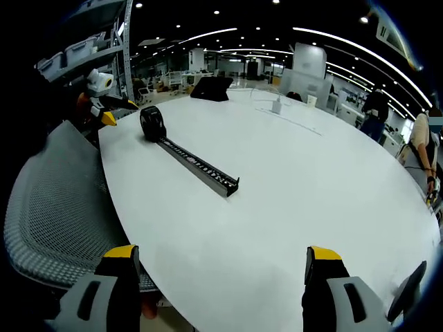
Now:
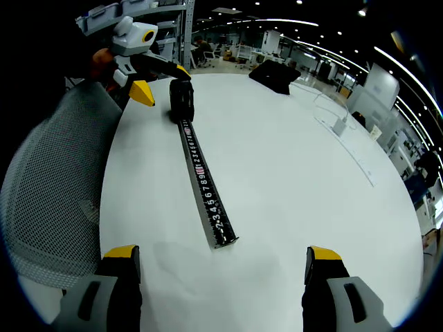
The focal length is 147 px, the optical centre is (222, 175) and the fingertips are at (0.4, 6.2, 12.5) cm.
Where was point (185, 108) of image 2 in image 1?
[158, 128]
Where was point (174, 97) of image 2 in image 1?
[149, 120]
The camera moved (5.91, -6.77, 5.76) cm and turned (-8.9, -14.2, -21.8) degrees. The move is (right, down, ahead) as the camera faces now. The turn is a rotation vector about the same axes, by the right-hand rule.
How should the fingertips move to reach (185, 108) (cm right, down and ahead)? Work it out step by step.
In image 1: (158, 128)
Lens distortion: small
With the camera's turn undone = (158, 128) rotated by (8.9, 14.2, 21.8) degrees = (220, 91)
Disparity in x = 220 - 185 = 35 px
Pixels from centre = 220 - 222 = -2 px
Depth = (focal length * move right - pixels from centre * move ahead) / disparity = (147 * 5.91 - (-2) * 5.76) / 35 = (868.77 - (-11.52)) / 35 = 880.29 / 35 = 25.2 cm
Right of the camera: about -7.1 cm
Down from the camera: about -12.9 cm
Offset = (right, down, depth) - fingertips = (-7.1, -12.9, 25.2) - (0.4, 6.2, 12.5) = (-7.5, -19.1, 12.7) cm
Would closing now pinch that exact spot? no
